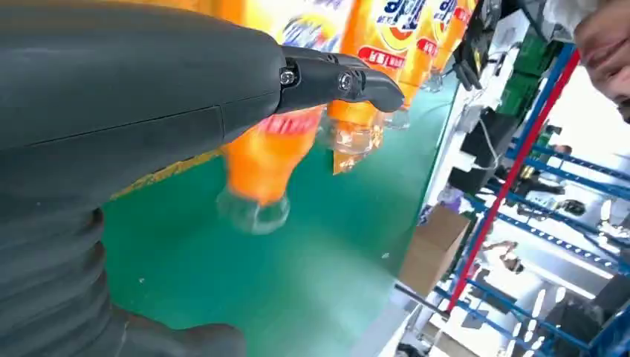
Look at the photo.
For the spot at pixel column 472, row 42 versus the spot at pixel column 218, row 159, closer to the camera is the spot at pixel column 218, row 159.
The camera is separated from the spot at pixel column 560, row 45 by 184.7 cm.
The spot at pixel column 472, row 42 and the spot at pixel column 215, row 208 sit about 43.9 cm from each other.
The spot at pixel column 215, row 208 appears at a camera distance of 31.8 cm.
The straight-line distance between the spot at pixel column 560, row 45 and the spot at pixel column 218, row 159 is 229.6 cm.
